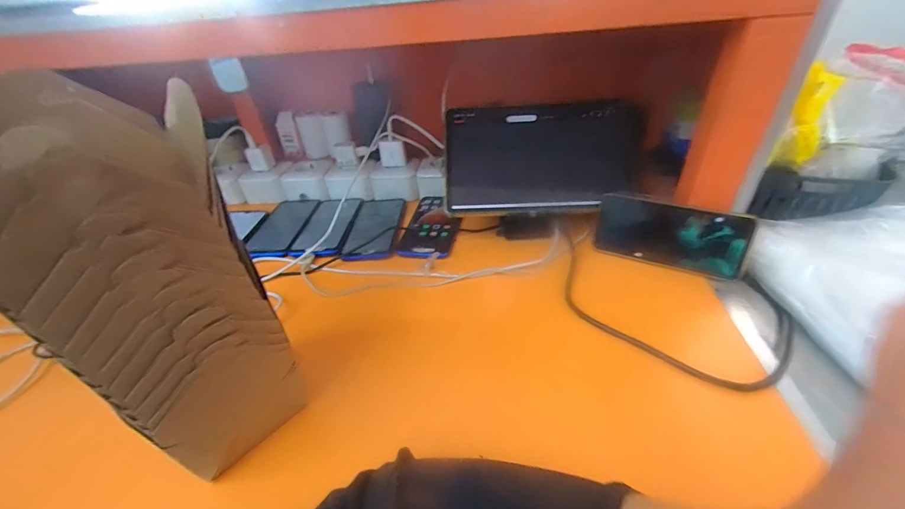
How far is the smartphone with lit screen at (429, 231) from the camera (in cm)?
59.0
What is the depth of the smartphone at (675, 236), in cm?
46.6
